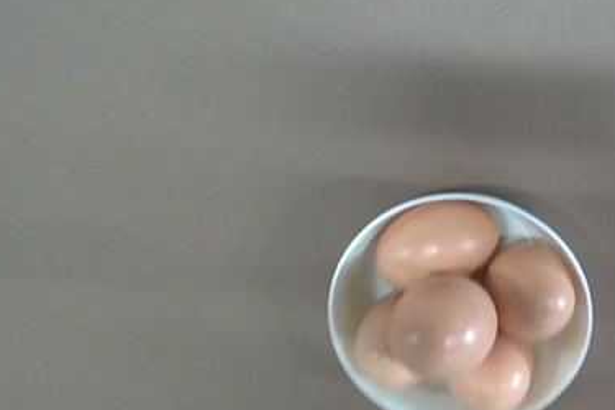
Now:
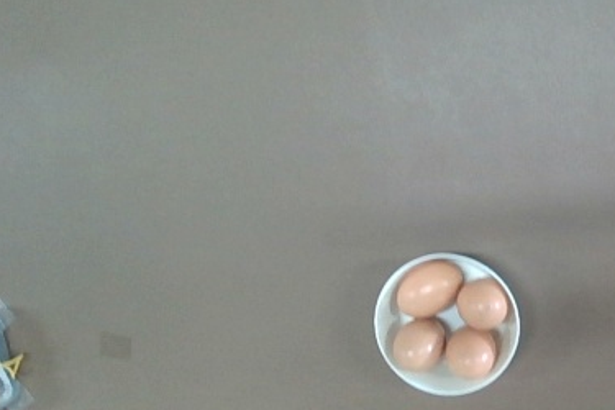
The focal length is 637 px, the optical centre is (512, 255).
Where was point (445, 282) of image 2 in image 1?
[467, 243]
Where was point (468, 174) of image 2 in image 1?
[533, 52]
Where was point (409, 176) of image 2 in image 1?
[425, 35]
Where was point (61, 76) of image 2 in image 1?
out of view
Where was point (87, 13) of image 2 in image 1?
out of view
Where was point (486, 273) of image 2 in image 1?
[540, 236]
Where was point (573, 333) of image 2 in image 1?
out of view
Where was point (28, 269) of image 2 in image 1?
out of view
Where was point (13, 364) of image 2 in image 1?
out of view
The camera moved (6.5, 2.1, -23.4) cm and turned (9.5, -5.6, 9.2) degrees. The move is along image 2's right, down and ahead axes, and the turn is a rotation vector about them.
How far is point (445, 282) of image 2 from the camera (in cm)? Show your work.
Same point in image 1: (467, 243)
Lens distortion: small
Without the rotation = (467, 243) rotated by (-9.5, 5.6, -9.2) degrees = (536, 351)
Shift in x = 536 − 445 = 91 px
Pixels from centre = 536 − 512 = 24 px
Depth = (focal length × move right − pixels from centre × move ahead) / shift = (637 × 6.5 − 24 × (-23.4)) / 91 = (4140.5 − (-561.6)) / 91 = 4702.1 / 91 = 51.7 cm
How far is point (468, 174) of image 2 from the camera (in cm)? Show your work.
Same point in image 1: (533, 52)
Lens distortion: small
Without the rotation = (533, 52) rotated by (-9.5, 5.6, -9.2) degrees = (570, 157)
Shift in x = 570 − 468 = 102 px
Pixels from centre = 570 − 512 = 58 px
Depth = (focal length × move right − pixels from centre × move ahead) / shift = (637 × 6.5 − 58 × (-23.4)) / 102 = (4140.5 − (-1357.2)) / 102 = 5497.7 / 102 = 53.9 cm
